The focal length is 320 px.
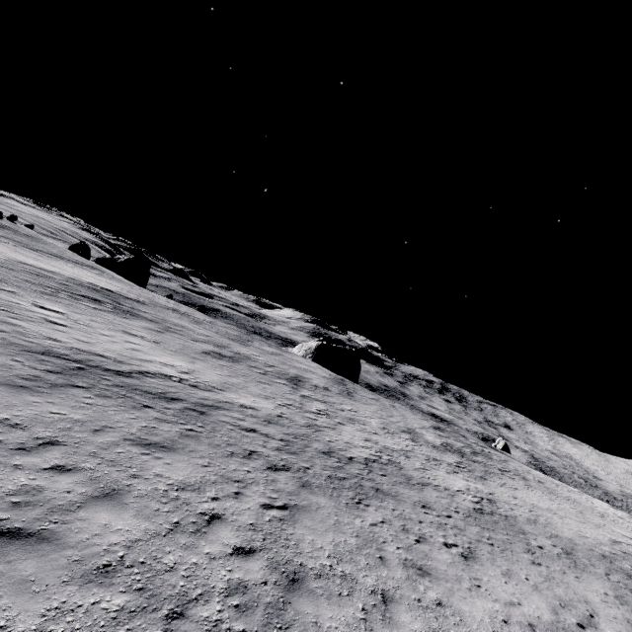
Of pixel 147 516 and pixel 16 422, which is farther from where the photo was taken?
pixel 16 422

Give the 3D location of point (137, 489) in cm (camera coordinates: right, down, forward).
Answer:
(-391, 380, 693)

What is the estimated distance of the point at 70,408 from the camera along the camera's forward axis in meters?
9.03

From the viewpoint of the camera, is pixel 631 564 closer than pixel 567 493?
Yes

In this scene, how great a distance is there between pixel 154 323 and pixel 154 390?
17.6 metres

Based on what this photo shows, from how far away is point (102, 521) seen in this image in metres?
5.71

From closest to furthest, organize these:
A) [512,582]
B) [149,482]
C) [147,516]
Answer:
[147,516]
[149,482]
[512,582]

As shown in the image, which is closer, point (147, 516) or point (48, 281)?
point (147, 516)

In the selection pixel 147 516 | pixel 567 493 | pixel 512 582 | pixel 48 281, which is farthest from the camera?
pixel 567 493

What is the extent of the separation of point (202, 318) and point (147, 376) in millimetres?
34457

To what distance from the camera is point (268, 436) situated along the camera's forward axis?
13.3m

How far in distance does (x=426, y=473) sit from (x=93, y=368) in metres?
17.4

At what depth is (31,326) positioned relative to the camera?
1454 cm

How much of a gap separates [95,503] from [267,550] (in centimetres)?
357

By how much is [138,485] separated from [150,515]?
100cm

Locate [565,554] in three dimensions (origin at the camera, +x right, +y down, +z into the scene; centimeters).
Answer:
(1126, 1077, 1427)

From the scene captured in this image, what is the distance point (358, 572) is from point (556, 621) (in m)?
6.40

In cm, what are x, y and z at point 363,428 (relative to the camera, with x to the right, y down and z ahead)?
(347, 812, 2291)

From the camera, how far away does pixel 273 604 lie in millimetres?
5527

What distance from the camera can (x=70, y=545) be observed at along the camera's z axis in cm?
502

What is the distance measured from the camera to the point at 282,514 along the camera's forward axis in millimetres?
8281

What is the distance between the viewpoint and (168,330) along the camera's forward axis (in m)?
28.2

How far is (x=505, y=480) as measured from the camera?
24375mm
